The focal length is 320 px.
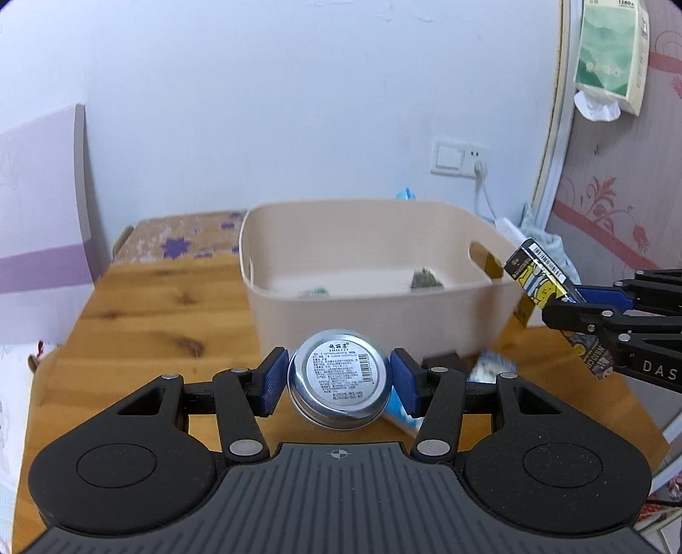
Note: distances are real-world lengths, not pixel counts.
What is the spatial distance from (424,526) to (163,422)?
6.3cm

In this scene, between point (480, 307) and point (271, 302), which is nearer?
point (271, 302)

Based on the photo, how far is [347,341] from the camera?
143 millimetres

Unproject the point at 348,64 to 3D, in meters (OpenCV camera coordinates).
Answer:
(0.017, -0.437, 0.541)

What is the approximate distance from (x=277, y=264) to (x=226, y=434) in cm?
36.9

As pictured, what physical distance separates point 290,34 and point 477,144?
518mm

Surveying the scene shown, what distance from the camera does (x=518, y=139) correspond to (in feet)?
2.352

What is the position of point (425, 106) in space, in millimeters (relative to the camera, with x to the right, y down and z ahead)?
(194, -389, 625)

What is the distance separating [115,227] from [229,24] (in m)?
0.509

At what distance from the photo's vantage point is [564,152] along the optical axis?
0.697 meters

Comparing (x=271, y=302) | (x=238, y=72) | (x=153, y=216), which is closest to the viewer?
(x=271, y=302)

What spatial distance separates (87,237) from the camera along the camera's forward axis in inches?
20.15

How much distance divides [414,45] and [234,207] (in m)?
0.537

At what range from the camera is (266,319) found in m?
0.243

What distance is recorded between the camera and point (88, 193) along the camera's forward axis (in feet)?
1.751

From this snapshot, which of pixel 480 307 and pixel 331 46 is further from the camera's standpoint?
pixel 331 46

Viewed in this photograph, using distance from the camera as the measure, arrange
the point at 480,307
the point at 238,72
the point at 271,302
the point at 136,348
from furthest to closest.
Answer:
the point at 238,72 > the point at 136,348 > the point at 480,307 > the point at 271,302

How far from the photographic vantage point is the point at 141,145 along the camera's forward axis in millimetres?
525

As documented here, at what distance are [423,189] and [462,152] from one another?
5.62 inches

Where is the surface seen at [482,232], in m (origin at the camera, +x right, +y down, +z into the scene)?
(0.189, -0.062, 0.390)

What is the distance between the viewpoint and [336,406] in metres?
0.123

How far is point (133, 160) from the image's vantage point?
534mm

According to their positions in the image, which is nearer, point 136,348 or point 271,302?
point 271,302
